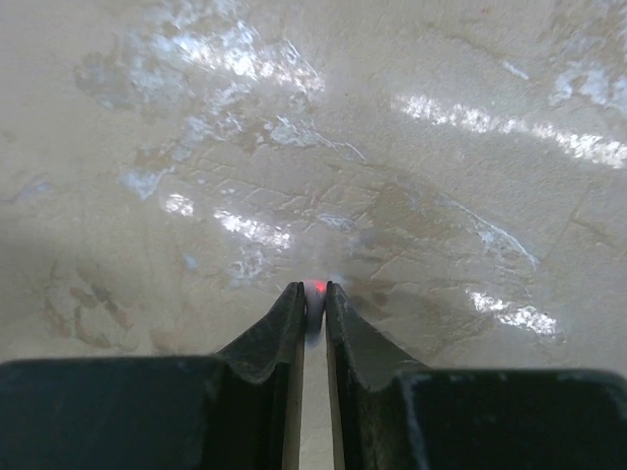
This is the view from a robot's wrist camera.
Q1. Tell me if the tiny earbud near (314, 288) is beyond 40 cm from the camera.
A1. No.

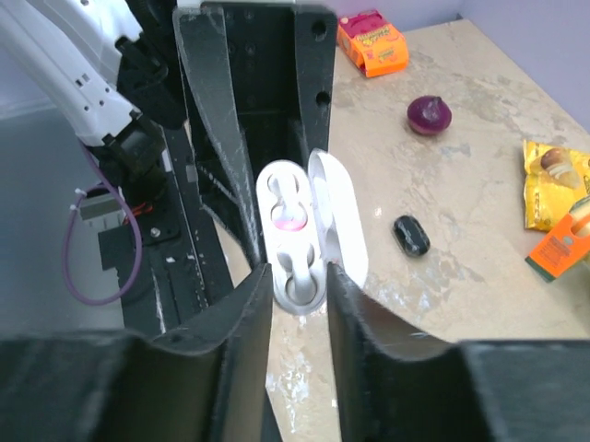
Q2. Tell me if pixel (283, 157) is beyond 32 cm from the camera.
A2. No.

